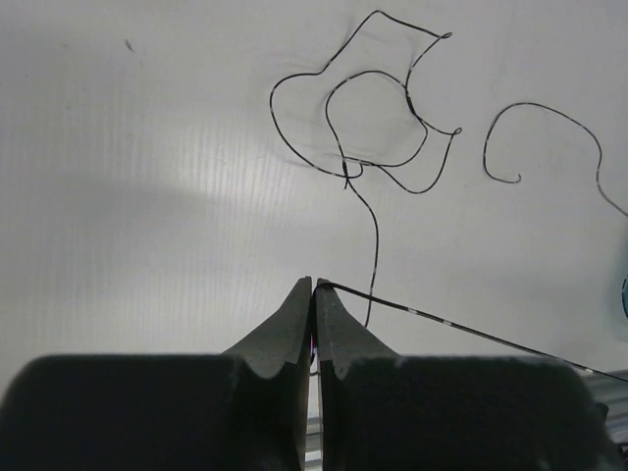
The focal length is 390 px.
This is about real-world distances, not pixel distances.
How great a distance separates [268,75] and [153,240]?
5.38 inches

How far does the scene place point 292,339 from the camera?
0.09 metres

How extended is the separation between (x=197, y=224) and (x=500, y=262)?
0.980ft

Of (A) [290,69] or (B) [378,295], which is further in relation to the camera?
(B) [378,295]

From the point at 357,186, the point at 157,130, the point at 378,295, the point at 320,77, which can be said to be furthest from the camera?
the point at 378,295

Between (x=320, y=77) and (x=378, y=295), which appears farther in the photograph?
(x=378, y=295)

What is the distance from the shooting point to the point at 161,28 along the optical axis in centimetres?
22.8

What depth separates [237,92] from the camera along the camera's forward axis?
253 mm

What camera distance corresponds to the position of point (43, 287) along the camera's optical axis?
0.25 meters

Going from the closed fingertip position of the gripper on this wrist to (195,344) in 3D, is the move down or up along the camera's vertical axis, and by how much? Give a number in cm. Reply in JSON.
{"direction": "down", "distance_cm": 5.8}

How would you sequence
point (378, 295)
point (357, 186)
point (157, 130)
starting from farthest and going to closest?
point (378, 295) > point (357, 186) > point (157, 130)

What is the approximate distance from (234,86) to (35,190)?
13.6 centimetres

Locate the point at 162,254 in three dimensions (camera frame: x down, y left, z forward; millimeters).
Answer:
(6, 97, 265)

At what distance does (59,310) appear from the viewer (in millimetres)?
252

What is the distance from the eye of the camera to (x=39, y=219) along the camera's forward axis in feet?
0.77

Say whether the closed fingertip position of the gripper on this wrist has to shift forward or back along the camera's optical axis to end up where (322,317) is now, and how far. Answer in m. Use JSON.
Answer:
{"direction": "back", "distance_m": 0.051}

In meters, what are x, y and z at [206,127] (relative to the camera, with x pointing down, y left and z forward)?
(-0.078, 0.064, 0.252)

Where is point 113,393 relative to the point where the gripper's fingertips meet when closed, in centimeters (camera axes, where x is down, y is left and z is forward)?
(-0.5, 1.3, -11.9)

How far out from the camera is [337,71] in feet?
0.89

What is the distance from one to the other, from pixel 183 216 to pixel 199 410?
247mm

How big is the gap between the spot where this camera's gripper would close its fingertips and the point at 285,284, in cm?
15.6

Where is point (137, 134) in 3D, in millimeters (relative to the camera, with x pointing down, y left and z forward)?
(-70, 103, 239)

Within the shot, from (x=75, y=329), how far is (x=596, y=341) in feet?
1.90

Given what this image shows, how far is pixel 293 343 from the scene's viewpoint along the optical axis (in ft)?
0.27

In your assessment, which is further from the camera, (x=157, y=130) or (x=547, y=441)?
(x=157, y=130)

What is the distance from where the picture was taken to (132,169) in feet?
0.80

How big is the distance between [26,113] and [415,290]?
31.6cm
